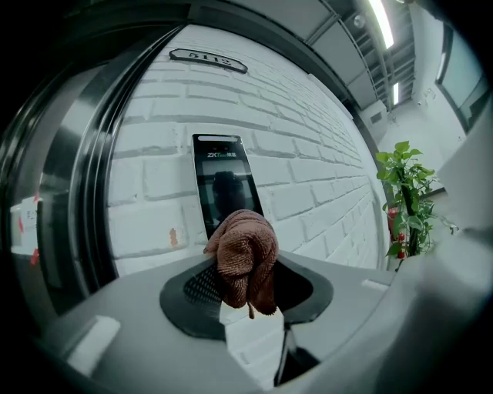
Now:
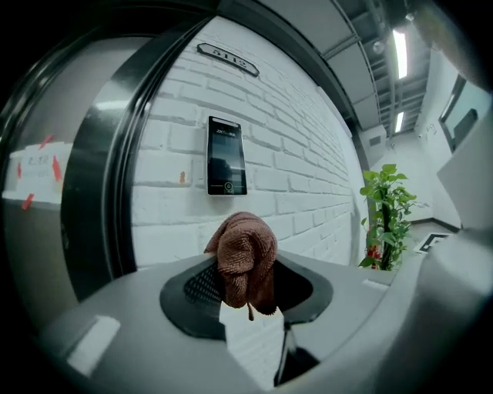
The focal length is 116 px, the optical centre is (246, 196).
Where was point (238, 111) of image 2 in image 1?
[232, 117]
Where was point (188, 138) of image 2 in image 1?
[171, 175]
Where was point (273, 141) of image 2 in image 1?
[285, 147]
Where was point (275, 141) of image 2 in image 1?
[287, 147]
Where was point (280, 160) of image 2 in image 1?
[297, 169]
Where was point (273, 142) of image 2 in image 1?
[285, 148]
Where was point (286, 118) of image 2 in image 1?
[291, 114]
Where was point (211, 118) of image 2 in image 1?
[196, 137]
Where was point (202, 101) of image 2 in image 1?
[182, 115]
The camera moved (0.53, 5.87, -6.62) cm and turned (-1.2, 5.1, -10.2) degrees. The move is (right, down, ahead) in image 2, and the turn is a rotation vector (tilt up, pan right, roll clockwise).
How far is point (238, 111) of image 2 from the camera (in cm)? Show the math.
Same point in image 1: (232, 117)
Lens distortion: too large to triangulate
Depth ≈ 26.3 cm
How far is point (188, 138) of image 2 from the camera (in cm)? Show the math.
Same point in image 1: (171, 175)
Lens distortion: too large to triangulate
Depth ≈ 18.9 cm
